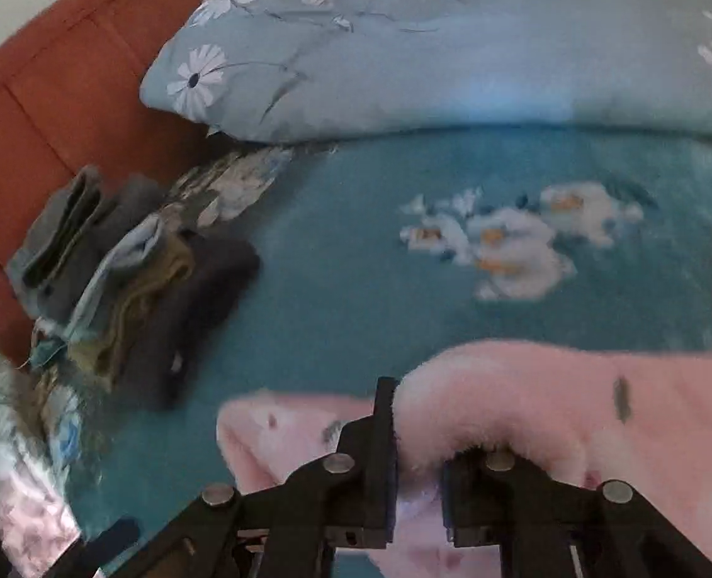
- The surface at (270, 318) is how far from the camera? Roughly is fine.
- 419 mm
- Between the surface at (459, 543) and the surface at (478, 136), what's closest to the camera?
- The surface at (459, 543)
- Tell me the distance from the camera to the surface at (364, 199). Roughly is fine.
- 494 mm
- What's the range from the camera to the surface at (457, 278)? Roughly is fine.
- 346 mm
